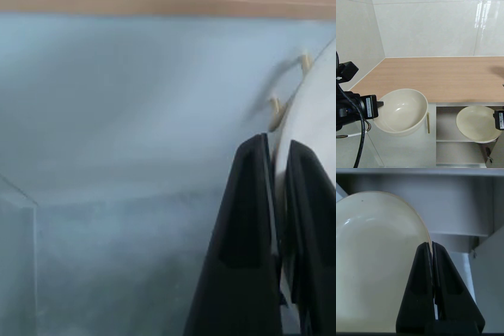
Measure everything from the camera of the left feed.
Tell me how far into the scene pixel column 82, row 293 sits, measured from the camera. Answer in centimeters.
90.2 centimeters from the camera.
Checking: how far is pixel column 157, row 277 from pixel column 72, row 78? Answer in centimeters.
Straight line: 67.7 centimeters.
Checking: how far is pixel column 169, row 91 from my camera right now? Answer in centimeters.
Close to 37.2 centimeters.
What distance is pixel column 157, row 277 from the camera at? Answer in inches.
About 36.3 inches.
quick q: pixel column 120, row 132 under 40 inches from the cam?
yep
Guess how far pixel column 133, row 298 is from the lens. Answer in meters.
Estimated at 0.909 meters.
